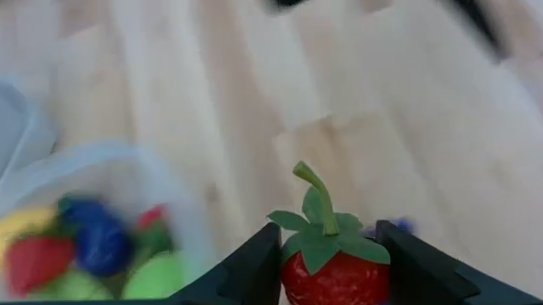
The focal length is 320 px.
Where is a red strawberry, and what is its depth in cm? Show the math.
Position in the image: (39, 256)
Opposite edges: (27, 238), (49, 280)
Apparent span = sqrt((49 - 27)**2 + (280 - 238)**2) = 47 px
Real span ~ 2.8 cm
Depth = focal length * real span / apparent span = 320 * 2.8 / 47 = 19.1 cm
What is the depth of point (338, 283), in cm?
8.2
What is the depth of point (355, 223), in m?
0.100
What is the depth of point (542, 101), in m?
0.225
